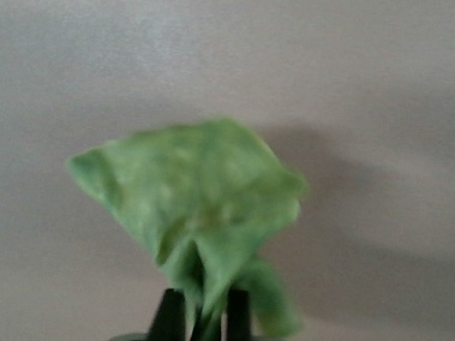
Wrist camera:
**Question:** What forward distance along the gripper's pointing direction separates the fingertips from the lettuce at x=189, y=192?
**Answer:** 0.009m

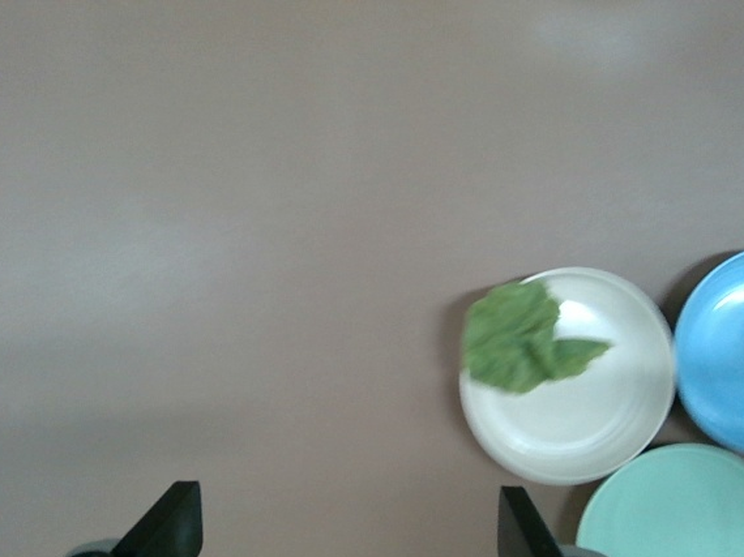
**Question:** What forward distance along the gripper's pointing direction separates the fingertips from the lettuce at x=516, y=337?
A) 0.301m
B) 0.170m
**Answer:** A

